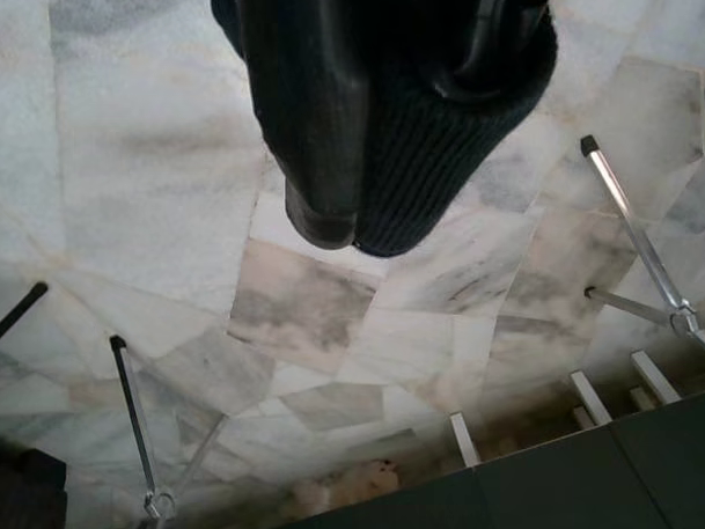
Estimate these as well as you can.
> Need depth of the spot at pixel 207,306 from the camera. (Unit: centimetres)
99.8 cm
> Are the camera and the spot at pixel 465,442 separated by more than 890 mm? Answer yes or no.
yes
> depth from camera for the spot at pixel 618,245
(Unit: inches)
42.1 in
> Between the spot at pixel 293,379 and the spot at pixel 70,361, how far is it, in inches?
20.7 in
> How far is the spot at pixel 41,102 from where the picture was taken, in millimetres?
684 mm
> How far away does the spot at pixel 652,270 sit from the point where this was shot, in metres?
0.828 m
